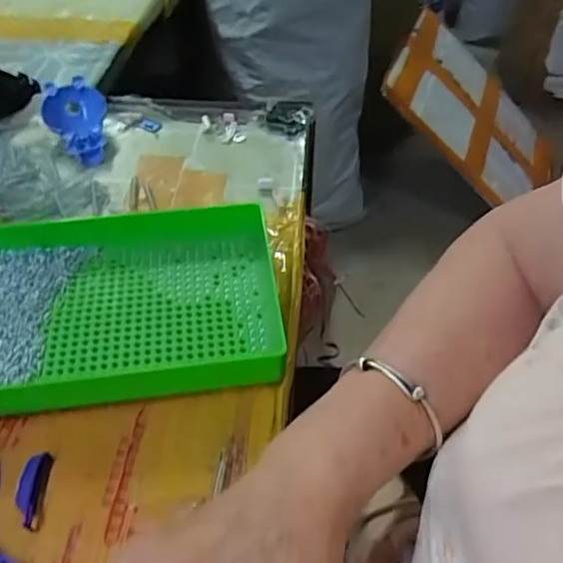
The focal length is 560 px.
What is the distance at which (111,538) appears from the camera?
308 mm

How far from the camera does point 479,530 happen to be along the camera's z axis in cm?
20.1

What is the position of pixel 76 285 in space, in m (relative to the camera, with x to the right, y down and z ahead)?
(-0.150, 0.003, 0.411)

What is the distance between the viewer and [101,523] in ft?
1.024

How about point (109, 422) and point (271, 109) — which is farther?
point (271, 109)

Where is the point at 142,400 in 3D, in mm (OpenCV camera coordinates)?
(-88, 75, 355)

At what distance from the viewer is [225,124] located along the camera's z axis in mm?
565

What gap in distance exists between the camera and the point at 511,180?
142.3 centimetres

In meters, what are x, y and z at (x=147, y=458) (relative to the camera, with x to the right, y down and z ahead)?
(-0.080, 0.105, 0.335)

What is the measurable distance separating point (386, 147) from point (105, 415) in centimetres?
133.0

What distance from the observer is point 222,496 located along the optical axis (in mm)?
256

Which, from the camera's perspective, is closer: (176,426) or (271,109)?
(176,426)

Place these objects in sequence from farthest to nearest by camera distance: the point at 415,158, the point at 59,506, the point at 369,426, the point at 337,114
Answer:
the point at 415,158
the point at 337,114
the point at 59,506
the point at 369,426

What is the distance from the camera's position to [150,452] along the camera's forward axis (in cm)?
33.7

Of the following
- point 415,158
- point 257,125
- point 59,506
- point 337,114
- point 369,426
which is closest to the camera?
point 369,426

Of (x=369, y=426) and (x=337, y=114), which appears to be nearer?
(x=369, y=426)

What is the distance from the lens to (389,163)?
1.563m

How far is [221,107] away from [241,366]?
32.8 centimetres

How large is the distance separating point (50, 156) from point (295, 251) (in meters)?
0.264

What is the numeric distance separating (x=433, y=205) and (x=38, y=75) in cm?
118.9

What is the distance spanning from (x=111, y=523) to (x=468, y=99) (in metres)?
1.465

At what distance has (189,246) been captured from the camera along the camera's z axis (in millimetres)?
441

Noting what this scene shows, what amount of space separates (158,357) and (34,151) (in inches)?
10.97
